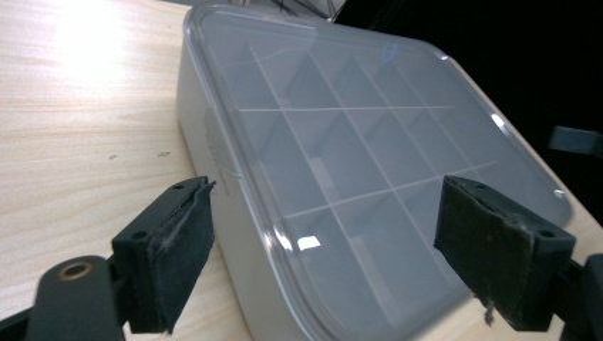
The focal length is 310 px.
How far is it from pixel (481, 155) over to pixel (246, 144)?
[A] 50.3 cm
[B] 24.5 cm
B
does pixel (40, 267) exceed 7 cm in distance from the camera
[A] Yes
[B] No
A
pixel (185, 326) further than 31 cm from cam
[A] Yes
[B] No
B
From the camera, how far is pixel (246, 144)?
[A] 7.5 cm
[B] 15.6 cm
B
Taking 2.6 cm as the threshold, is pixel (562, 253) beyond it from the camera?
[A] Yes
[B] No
A
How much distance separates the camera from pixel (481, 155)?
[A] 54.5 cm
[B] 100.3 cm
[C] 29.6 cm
C
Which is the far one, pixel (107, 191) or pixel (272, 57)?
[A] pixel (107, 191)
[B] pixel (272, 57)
B
